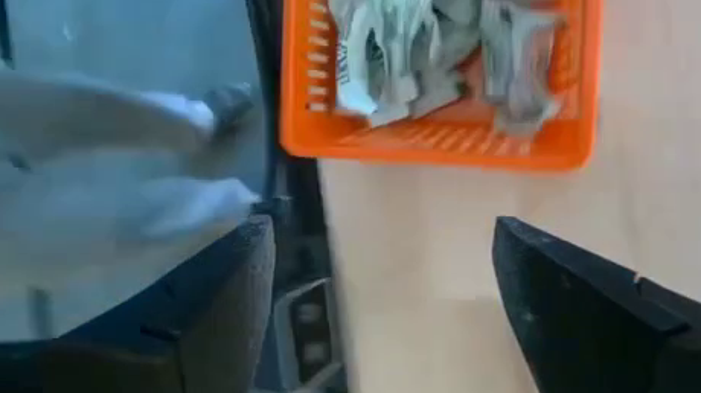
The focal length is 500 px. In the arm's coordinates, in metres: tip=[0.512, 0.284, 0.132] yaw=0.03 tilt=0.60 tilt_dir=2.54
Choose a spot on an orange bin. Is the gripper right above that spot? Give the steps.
Orange bin: at (448, 139)
Going straight down, the gripper lands at: (502, 186)
Error right in the image ~ -0.015 m
Error up in the image ~ 0.020 m
Image right, in the arm's axes = (cos(yaw), sin(yaw)) = (cos(0.03), sin(0.03)) = (1.000, 0.030)
Image up, in the arm's axes = (-sin(yaw), cos(yaw)) = (-0.030, 1.000)
Move = error right * image right + error up * image up = -0.015 * (1.000, 0.030) + 0.020 * (-0.030, 1.000) = (-0.016, 0.020) m
Goal = tip + move = (0.512, 0.284) + (-0.016, 0.020) = (0.496, 0.304) m
Distance to move = sqrt((-0.016)**2 + 0.020**2) = 0.026 m
Lined up (within 0.02 m)? 0.026 >= 0.02, so no
